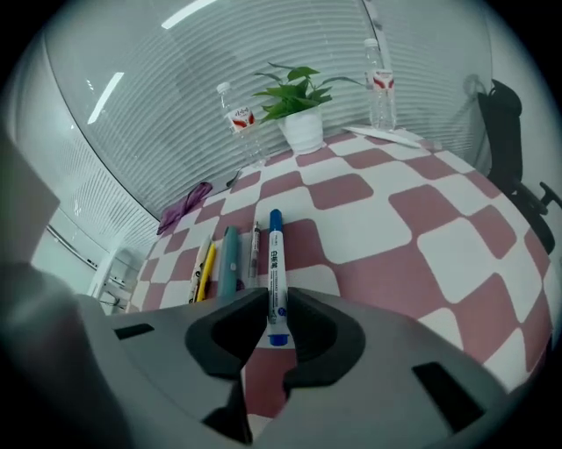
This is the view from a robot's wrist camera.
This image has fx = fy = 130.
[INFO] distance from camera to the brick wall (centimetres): No brick wall in view
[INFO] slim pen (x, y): <255, 249>
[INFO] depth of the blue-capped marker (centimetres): 11.6
